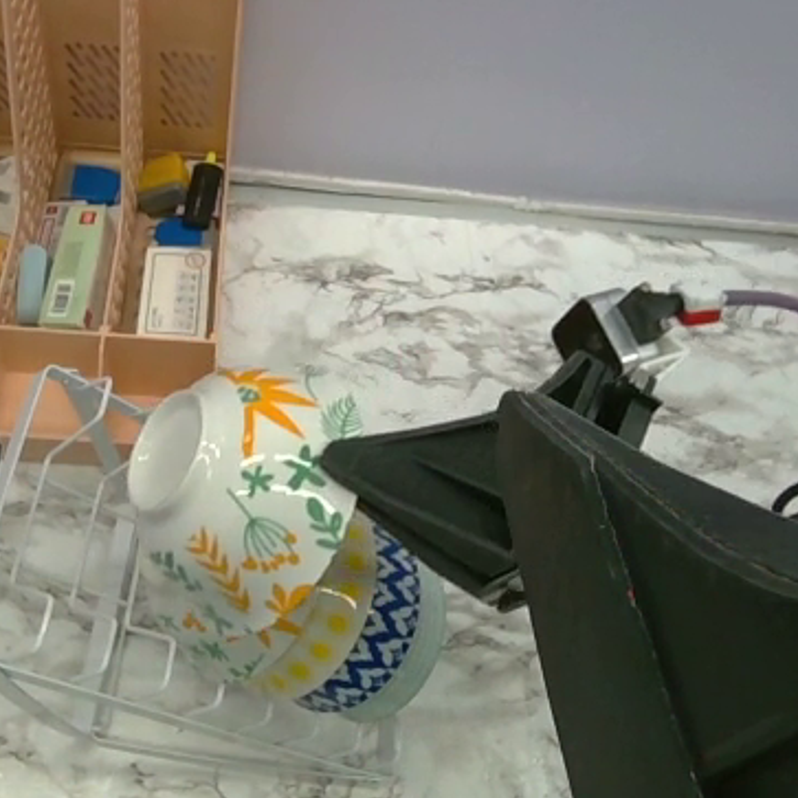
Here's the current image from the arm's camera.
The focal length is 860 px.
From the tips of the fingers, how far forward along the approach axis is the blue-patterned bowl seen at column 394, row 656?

69 mm

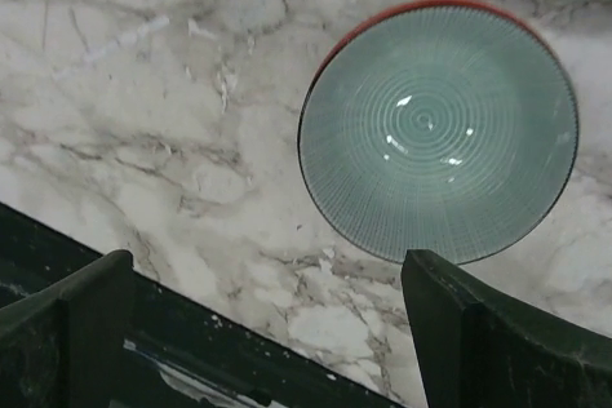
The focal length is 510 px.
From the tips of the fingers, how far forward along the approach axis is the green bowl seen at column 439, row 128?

104 mm

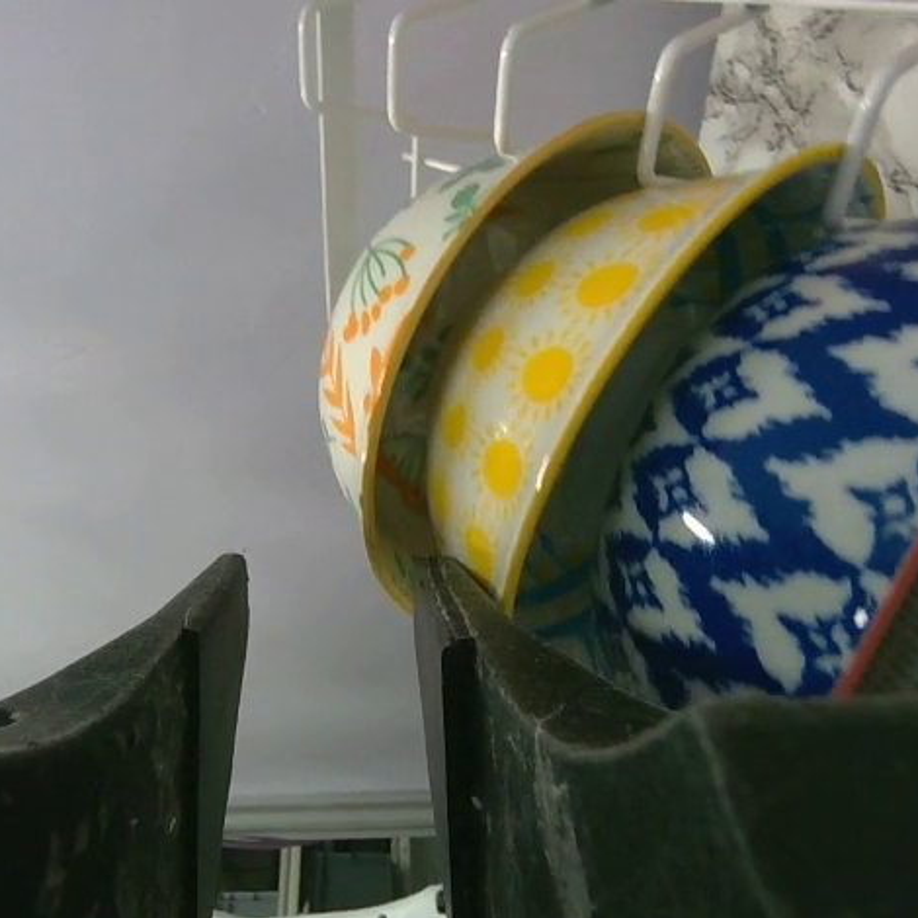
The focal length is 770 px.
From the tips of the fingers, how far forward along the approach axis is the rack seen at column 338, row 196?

164 mm

